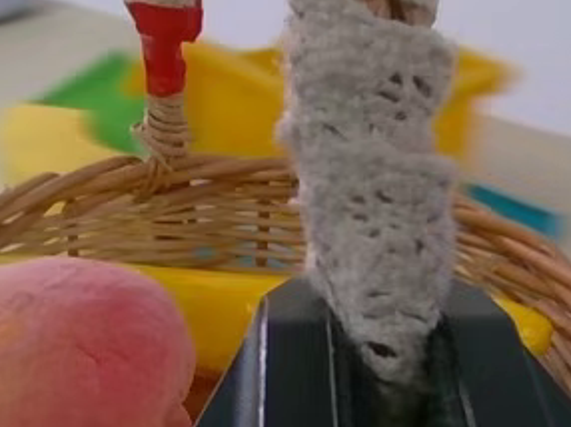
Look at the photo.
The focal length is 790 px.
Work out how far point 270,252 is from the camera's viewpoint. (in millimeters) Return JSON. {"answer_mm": 281}
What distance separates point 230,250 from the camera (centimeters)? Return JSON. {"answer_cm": 27.6}
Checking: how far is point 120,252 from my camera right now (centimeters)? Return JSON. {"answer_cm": 26.5}
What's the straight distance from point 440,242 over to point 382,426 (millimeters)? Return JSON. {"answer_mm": 19}
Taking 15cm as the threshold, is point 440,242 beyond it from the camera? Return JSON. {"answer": false}
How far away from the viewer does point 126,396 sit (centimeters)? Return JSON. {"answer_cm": 15.0}
